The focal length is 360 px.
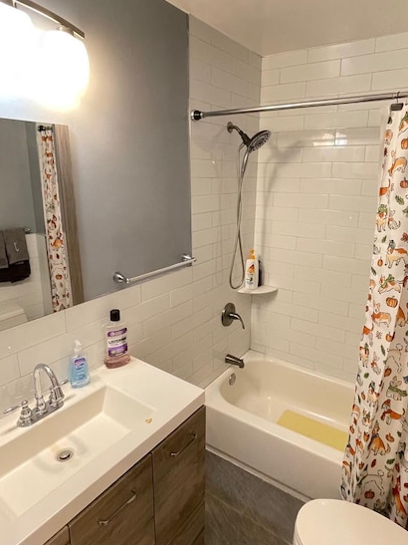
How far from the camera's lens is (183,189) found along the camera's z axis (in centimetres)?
177

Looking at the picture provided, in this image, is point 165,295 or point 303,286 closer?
point 165,295

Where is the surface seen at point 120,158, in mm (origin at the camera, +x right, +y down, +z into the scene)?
(-332, -463, 1451)

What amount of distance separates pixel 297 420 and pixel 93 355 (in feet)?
5.11

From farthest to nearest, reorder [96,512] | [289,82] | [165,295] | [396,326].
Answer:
[289,82] → [165,295] → [396,326] → [96,512]

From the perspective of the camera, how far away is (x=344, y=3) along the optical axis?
1.47 metres

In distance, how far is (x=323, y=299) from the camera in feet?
7.42

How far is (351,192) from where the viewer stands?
2.03 metres

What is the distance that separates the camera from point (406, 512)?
1.49 metres

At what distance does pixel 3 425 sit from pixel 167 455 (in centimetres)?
54

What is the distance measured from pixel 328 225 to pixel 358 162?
400mm

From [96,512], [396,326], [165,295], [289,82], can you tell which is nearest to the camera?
[96,512]

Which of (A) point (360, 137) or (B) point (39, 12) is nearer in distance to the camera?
(B) point (39, 12)

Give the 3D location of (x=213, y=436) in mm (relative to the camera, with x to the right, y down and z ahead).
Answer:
(63, 963, 2122)

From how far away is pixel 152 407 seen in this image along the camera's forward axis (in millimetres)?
1264

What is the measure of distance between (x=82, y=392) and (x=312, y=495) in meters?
1.31

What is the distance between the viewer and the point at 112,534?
3.54 feet

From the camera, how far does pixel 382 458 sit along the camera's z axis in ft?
5.01

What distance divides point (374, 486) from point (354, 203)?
1.44 m

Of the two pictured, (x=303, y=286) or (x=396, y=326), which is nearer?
(x=396, y=326)

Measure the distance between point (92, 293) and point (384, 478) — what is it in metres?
1.49

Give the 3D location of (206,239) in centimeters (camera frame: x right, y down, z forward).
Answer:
(2, -19, 200)

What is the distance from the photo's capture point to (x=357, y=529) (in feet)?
4.05
